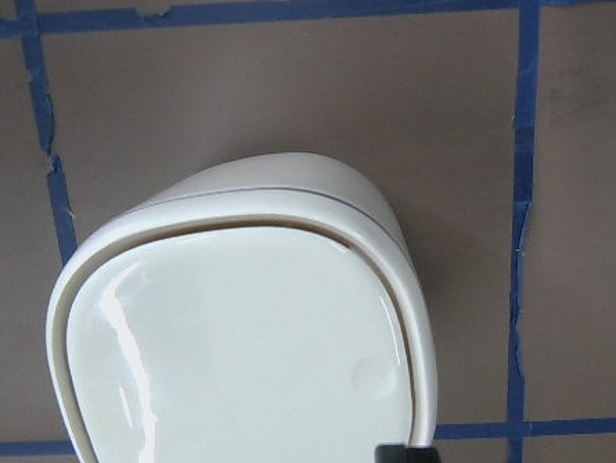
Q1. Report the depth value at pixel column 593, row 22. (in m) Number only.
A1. 0.304

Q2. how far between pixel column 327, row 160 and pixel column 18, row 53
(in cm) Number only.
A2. 16.1

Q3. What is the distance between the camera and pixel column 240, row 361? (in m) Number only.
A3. 0.214

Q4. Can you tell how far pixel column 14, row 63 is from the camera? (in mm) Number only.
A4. 331

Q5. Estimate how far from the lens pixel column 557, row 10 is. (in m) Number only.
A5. 0.304

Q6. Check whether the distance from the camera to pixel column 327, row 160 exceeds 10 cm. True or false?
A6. True

